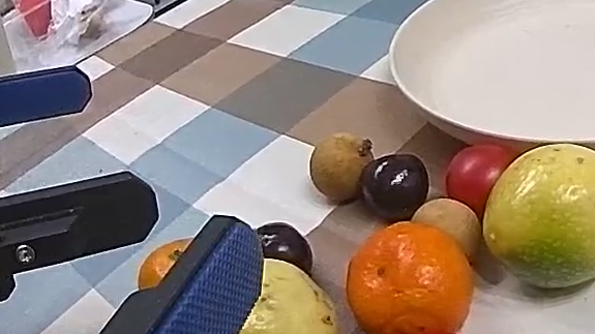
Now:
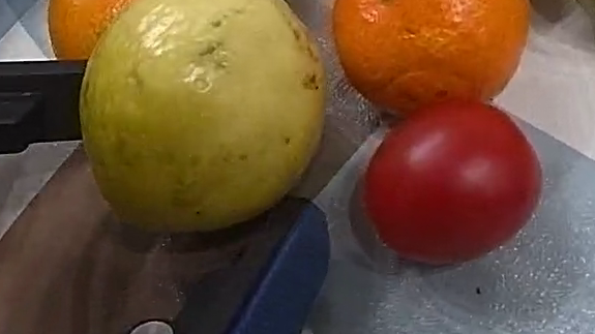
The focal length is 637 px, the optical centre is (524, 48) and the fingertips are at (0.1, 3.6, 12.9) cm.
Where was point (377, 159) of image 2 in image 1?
out of view
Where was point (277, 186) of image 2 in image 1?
out of view
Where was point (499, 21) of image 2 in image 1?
[452, 283]
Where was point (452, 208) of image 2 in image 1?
out of view
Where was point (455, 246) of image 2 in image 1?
out of view
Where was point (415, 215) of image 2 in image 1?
out of view
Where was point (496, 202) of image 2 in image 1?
out of view
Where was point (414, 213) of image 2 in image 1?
out of view
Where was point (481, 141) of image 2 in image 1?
out of view
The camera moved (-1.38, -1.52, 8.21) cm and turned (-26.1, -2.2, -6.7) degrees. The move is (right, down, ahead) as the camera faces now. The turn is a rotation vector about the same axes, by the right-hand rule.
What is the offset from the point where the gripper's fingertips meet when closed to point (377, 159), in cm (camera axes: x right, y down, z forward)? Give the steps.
In image 1: out of view, so can't triangulate
Depth by eye: about 12.0 cm
Right of the camera: about -2.9 cm
Down from the camera: about 2.2 cm
From the fingertips = (right, down, depth) - fingertips = (-2.9, 2.2, 12.0) - (0.1, 3.6, 12.9) = (-3.0, -1.4, -0.9) cm
Between the fingers? maybe
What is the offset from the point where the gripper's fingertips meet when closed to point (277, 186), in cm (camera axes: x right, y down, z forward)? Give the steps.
In image 1: out of view, so can't triangulate
Depth by eye: about 11.5 cm
Right of the camera: about -4.8 cm
Down from the camera: about 2.7 cm
From the fingertips = (right, down, depth) - fingertips = (-4.8, 2.7, 11.5) - (0.1, 3.6, 12.9) = (-4.9, -0.9, -1.4) cm
Between the fingers? maybe
